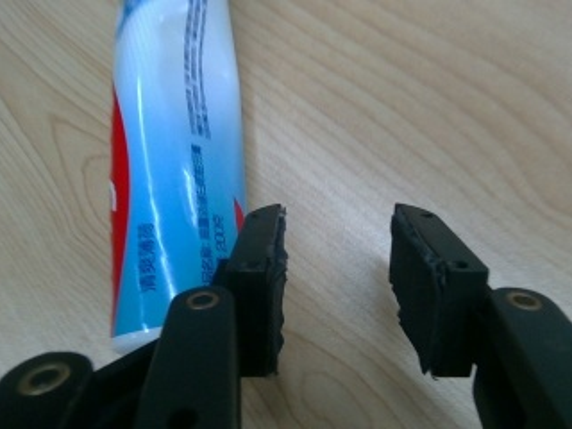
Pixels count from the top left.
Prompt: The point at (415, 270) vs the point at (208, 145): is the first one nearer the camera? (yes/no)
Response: Yes

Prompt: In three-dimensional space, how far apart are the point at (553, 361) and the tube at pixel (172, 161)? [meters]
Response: Approximately 0.105 m

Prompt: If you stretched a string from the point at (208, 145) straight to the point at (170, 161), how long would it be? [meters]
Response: Approximately 0.013 m

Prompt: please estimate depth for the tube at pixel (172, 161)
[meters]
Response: Approximately 0.120 m

